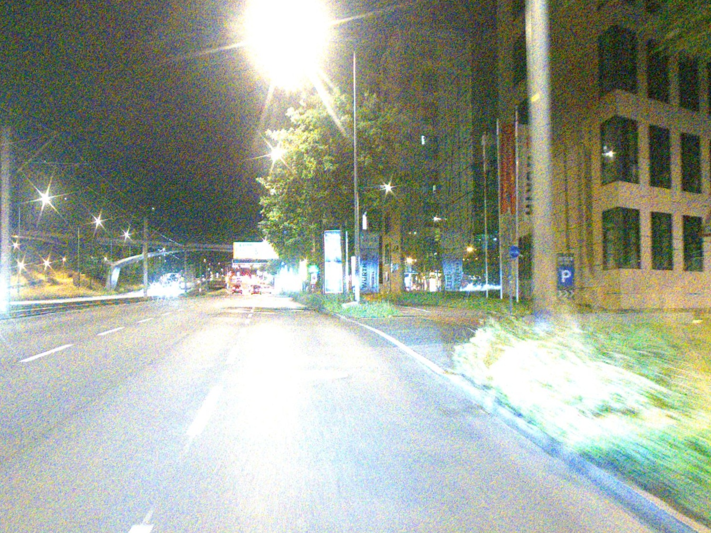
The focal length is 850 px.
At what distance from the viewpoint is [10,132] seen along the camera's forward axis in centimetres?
3452

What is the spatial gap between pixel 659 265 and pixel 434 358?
24.2 meters

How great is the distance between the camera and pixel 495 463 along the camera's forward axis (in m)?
6.84

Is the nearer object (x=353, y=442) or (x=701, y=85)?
(x=353, y=442)

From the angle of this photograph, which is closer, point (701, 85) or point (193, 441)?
point (193, 441)

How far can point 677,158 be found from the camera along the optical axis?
36.8m

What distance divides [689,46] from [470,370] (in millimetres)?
5605

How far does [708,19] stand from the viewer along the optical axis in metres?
6.71

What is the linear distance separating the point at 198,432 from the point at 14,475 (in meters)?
1.97

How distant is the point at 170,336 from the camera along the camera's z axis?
1931 cm

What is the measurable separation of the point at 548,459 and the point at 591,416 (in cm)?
65

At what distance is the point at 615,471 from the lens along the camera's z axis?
6.16 metres

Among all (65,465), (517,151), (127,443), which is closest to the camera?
(65,465)

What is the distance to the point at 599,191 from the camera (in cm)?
3551

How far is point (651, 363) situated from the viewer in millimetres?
9027

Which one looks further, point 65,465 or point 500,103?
point 500,103

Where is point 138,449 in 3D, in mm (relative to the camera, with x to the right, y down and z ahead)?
(-1822, 1464, 7076)

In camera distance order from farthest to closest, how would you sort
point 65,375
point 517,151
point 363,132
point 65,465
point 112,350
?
point 363,132 → point 517,151 → point 112,350 → point 65,375 → point 65,465

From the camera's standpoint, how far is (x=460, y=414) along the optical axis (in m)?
9.23

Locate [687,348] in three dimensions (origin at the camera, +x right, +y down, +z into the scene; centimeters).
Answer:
(361, 85, 943)

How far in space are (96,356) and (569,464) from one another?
9.43 meters

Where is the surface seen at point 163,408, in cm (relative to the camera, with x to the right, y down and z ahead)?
(-212, 149, 931)

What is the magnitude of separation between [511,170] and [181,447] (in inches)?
1307
